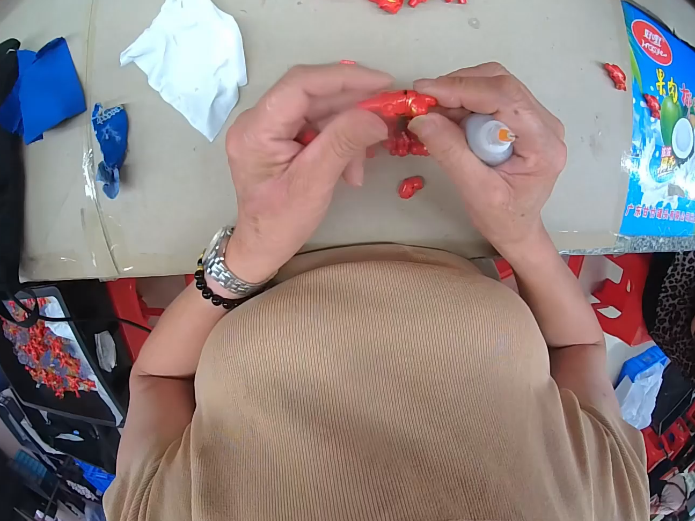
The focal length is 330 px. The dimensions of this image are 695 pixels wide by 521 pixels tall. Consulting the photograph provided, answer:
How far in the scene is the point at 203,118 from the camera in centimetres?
21.8

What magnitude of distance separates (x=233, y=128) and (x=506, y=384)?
21.0cm

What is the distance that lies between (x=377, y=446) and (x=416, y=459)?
0.072 feet

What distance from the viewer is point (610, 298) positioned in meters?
1.093

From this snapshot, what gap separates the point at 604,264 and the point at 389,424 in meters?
1.370

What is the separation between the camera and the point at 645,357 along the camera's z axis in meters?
1.349

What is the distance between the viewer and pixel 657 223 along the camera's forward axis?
11.46 inches

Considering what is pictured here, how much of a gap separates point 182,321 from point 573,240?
15.37 inches

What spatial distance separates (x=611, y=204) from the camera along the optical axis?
0.278 meters

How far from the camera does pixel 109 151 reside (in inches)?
7.93

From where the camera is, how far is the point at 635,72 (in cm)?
21.6

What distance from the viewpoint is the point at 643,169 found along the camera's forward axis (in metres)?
0.261

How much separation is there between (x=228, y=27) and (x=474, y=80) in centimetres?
17.5

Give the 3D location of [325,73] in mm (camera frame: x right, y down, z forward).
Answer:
(-11, -84, 132)

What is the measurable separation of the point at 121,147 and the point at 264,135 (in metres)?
0.165

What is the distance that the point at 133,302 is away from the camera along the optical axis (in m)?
0.613

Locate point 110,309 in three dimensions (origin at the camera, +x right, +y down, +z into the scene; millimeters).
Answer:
(-475, 95, 530)

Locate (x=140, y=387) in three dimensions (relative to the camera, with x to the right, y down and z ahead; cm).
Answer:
(-19.3, 11.7, 24.5)
